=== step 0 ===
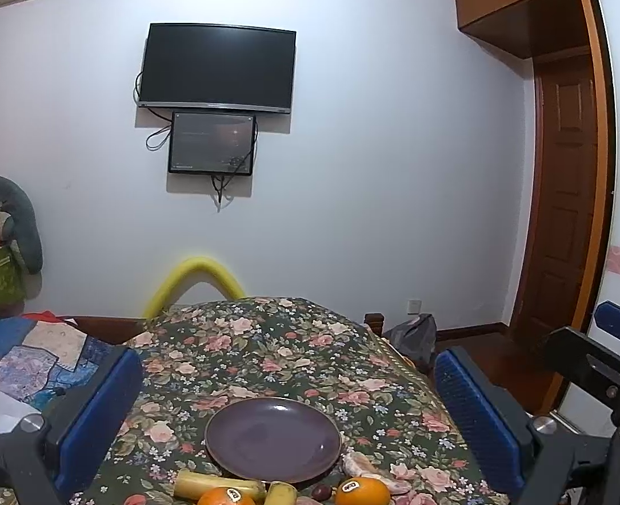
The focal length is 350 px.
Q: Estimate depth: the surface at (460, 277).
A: 7.0 ft
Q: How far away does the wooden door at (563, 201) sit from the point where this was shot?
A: 5.9 ft
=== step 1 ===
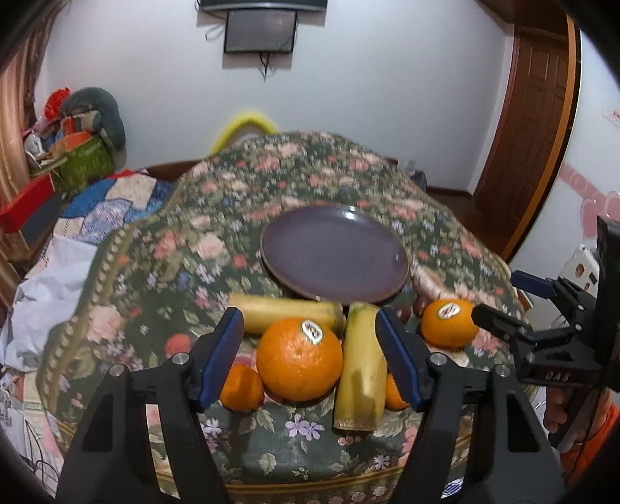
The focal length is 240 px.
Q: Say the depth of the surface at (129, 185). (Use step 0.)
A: 5.0 ft
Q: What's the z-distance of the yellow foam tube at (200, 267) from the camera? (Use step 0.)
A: 5.4 ft
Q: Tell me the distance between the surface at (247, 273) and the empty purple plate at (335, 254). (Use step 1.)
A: 0.4 ft
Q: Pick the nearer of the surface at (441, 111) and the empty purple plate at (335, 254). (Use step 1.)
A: The empty purple plate at (335, 254)
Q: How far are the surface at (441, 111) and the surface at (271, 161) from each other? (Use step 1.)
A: 5.4 ft
